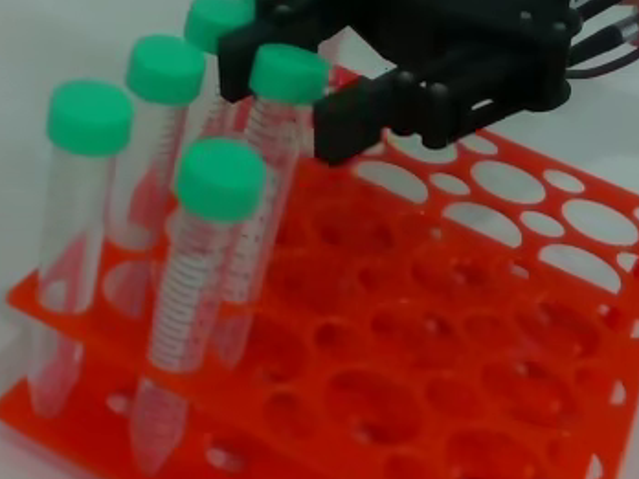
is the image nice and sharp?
not really, it's a bit soft and blurry.
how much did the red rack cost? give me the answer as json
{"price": null, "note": "can't tell the price from the photo"}
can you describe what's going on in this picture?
a black gripper is reaching over a red rack with round holes, close to a group of clear tubes with green caps. the tubes stand together at one end of the rack, and the rest of it looks empty. it all sits on a pale surface, with some dark cables in the top right corner.
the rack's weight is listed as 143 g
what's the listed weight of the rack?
143 g
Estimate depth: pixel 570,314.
378 mm.
